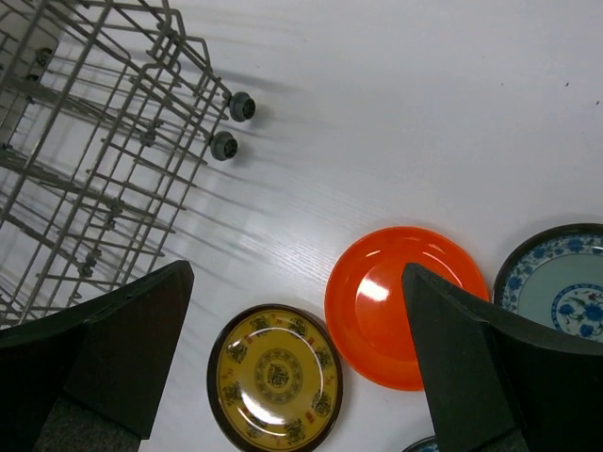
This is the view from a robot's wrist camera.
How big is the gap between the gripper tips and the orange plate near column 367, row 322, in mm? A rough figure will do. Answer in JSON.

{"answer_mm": 239}

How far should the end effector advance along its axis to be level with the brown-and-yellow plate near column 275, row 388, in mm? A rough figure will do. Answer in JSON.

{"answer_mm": 34}

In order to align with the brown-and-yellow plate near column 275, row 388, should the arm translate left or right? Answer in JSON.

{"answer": "left"}

